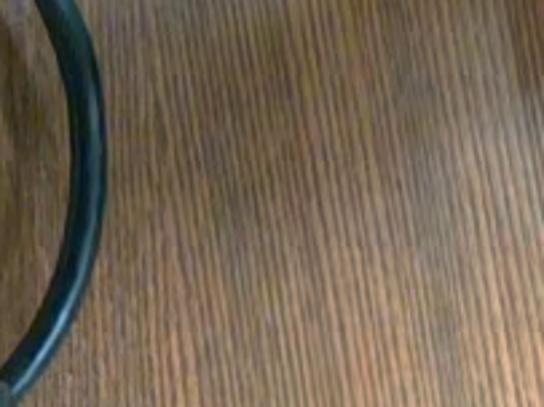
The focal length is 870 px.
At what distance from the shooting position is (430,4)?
181 mm

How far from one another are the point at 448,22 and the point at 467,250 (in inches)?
1.92

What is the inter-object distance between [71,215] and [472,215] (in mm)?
77

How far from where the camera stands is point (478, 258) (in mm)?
178

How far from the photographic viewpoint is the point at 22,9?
0.169 m

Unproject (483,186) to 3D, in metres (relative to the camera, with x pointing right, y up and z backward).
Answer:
(0.044, 0.003, -0.179)

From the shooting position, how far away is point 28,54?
16.8 cm

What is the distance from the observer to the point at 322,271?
0.566 feet

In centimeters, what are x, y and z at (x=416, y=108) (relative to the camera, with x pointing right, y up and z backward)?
(3.0, 2.0, -17.9)

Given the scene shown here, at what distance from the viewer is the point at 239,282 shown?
0.558 feet

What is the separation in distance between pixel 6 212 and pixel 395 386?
7.8 centimetres

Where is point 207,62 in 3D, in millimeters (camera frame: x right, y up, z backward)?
(-12, 27, -173)

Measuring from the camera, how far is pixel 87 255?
6.36 inches

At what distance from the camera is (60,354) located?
0.165m

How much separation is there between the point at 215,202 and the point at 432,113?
48 millimetres

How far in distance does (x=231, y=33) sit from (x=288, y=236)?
41 mm

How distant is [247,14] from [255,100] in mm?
17

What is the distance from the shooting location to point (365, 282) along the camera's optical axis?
17.4 cm
